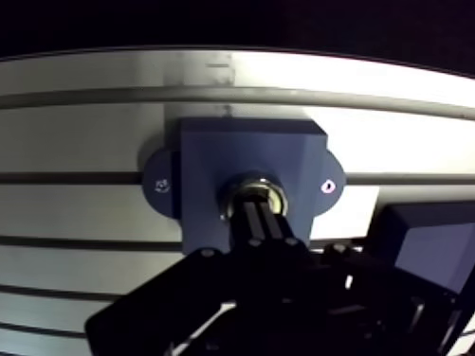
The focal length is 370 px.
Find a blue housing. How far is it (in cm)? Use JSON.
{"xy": [242, 151], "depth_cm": 17.9}
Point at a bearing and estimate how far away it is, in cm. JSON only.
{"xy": [251, 186], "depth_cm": 17.9}
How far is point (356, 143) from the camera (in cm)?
20.1
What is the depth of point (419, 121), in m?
0.193
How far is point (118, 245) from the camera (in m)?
0.239
